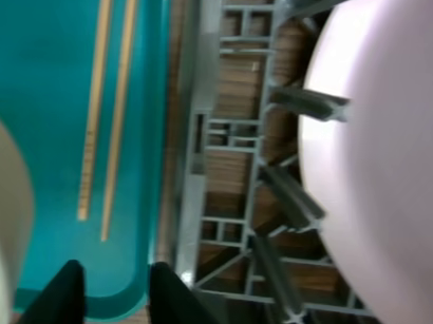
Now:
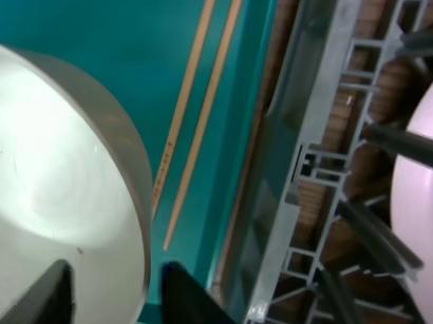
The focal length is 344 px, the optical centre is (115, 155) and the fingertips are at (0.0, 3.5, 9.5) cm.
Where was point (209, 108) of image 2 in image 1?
[124, 91]
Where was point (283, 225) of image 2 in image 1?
[192, 196]
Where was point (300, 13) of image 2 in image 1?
out of view
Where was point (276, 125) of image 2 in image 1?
[183, 99]
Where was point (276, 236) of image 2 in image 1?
[188, 208]
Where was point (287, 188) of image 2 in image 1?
[191, 159]
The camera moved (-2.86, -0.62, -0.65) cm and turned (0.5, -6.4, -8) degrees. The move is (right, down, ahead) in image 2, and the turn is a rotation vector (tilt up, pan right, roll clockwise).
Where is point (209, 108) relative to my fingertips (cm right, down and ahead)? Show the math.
Match in image 1: (124, 91)
Lens distortion: small
Without the rotation = (124, 91) rotated by (-0.5, 6.4, 8) degrees = (171, 98)
Parallax in x = 171 - 209 = -38 px
Pixels from centre = 171 - 115 = 56 px
Depth = (focal length * move right - pixels from centre * move ahead) / parallax = (344 * (-2.86) - 56 * (-0.65)) / (-38) = (-983.84 - (-36.4)) / (-38) = -947.44 / (-38) = 24.9 cm
Right of the camera = (x - centre x) * depth / focal length = (209 - 115) * 24.9 / 344 = 6.8 cm
Down from the camera = (y - centre y) * depth / focal length = (108 - 155) * 24.9 / 344 = -3.4 cm
Offset = (right, down, depth) - fingertips = (6.8, -3.4, 24.9) - (0.0, 3.5, 9.5) = (6.8, -6.9, 15.4) cm
Is that point where the fingertips would close? no
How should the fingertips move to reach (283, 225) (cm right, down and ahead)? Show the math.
Match in image 1: (192, 196)
Lens distortion: small
Without the rotation = (192, 196) rotated by (-0.5, 6.4, 8) degrees = (227, 214)
Parallax in x = 227 - 283 = -56 px
Pixels from centre = 227 - 115 = 112 px
Depth = (focal length * move right - pixels from centre * move ahead) / parallax = (344 * (-2.86) - 112 * (-0.65)) / (-56) = (-983.84 - (-72.8)) / (-56) = -911.04 / (-56) = 16.3 cm
Right of the camera = (x - centre x) * depth / focal length = (283 - 115) * 16.3 / 344 = 8.0 cm
Down from the camera = (y - centre y) * depth / focal length = (225 - 155) * 16.3 / 344 = 3.3 cm
Offset = (right, down, depth) - fingertips = (8.0, 3.3, 16.3) - (0.0, 3.5, 9.5) = (8.0, -0.2, 6.8) cm
Is that point where the fingertips would close? no
